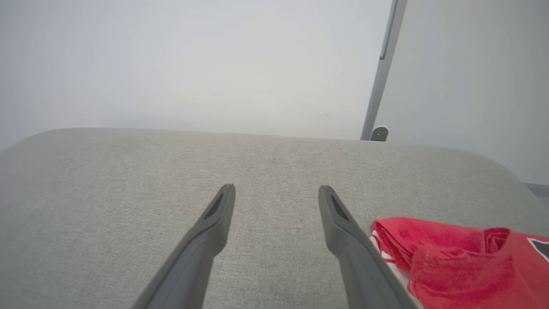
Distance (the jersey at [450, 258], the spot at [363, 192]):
14 centimeters
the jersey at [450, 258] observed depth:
15 centimeters
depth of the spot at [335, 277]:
21 centimeters
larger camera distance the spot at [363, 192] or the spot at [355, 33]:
the spot at [355, 33]
